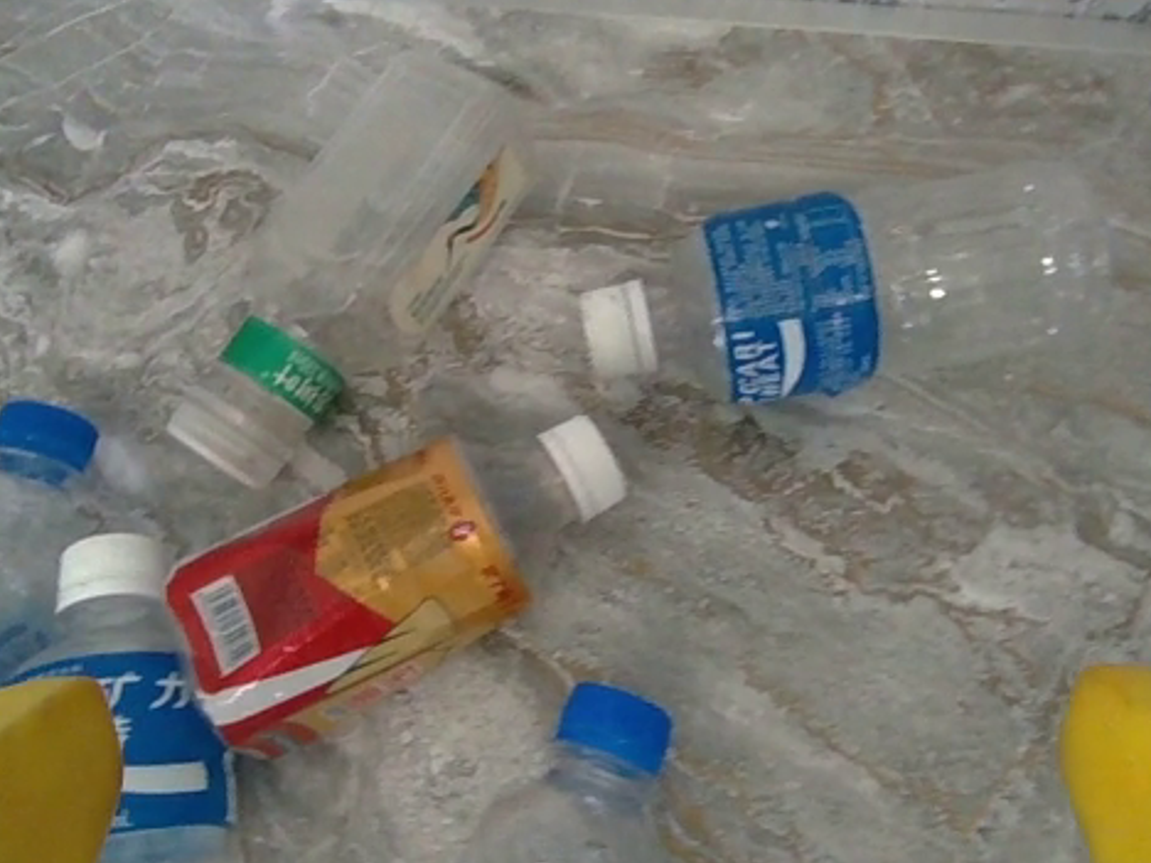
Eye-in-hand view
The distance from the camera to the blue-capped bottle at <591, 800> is 24.4 centimetres.
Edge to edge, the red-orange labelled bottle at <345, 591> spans 5.6 centimetres.
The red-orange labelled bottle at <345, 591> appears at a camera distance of 25.8 centimetres.
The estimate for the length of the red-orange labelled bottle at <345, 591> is 13.0 centimetres.
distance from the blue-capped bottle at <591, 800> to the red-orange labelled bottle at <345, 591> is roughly 8.4 centimetres
